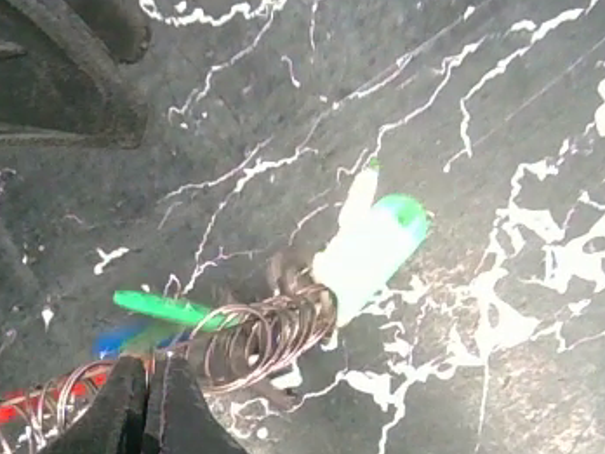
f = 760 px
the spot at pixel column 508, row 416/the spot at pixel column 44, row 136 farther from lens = the spot at pixel column 508, row 416
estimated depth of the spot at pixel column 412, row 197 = 290 mm
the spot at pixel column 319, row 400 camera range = 283 mm
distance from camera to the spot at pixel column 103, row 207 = 298 mm
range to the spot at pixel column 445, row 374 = 282 mm
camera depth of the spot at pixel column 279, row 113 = 298 mm
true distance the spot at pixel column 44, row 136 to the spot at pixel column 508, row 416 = 198 mm
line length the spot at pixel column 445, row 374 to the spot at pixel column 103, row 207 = 147 mm
